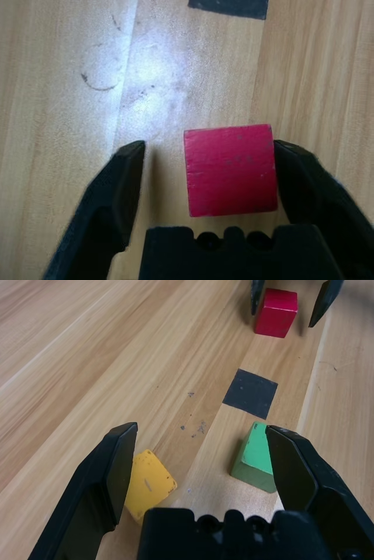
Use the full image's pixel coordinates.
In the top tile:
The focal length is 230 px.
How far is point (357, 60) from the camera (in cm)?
14.3
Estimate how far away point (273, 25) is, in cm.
14.4
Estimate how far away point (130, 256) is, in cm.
14.1
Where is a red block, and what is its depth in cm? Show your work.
Location: (229, 169)
Edge pixels: (186, 174), (275, 167)
Apparent size = sqrt((275 - 186)^2 + (174 - 167)^2) = 89 px
Physical size: about 3.9 cm
Depth = focal length * physical size / apparent size = 230 * 3.9 / 89 = 10.1 cm
